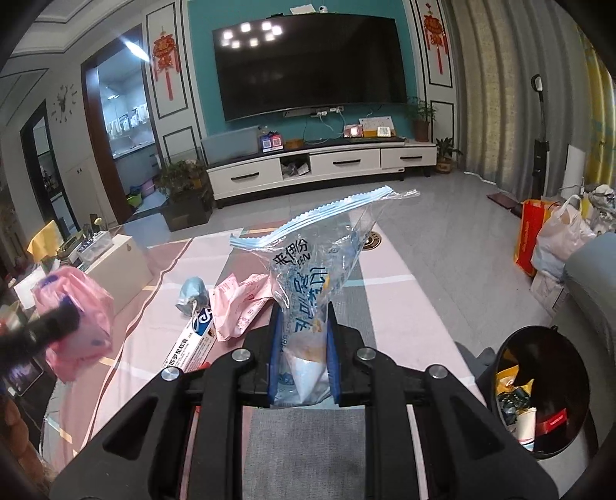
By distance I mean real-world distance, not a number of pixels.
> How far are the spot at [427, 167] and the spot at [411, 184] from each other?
Estimated: 1.1 ft.
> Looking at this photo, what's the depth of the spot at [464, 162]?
It's about 6.8 ft away.
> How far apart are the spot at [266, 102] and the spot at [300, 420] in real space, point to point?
Straight line: 7.0 ft.
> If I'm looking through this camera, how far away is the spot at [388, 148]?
Somewhere near 5.9 ft.
